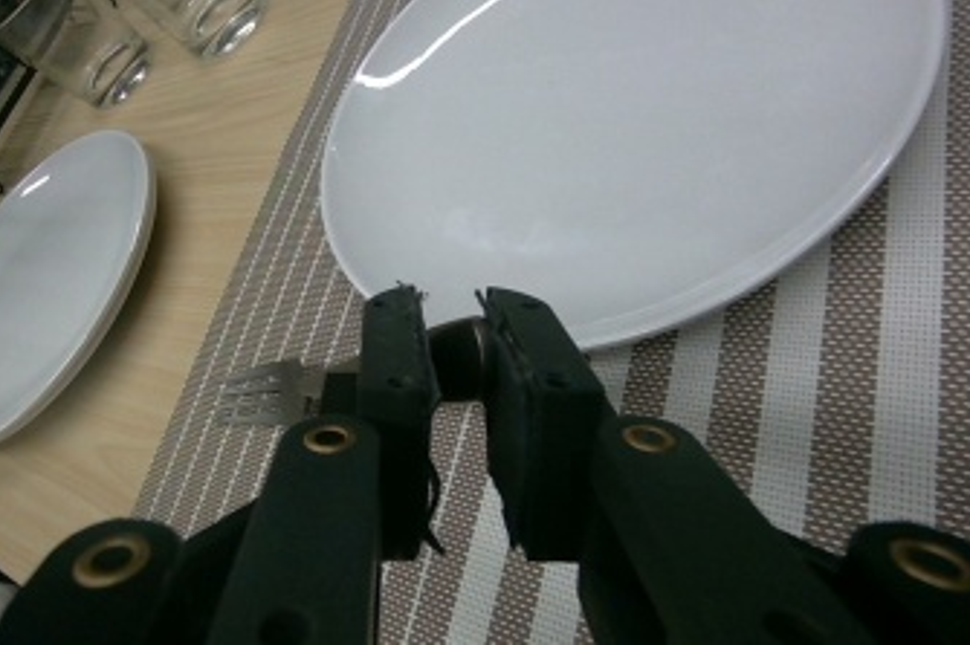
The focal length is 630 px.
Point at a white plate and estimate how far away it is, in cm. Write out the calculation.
Location: (635, 125)
Opposite edges: (325, 150), (901, 150)
Apparent size = 901 - 325 = 576 px
Physical size ~ 19.2 cm
Distance = focal length * physical size / apparent size = 630 * 19.2 / 576 = 21.0 cm
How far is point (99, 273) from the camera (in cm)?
34.9
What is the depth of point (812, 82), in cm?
17.5
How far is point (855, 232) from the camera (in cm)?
16.4
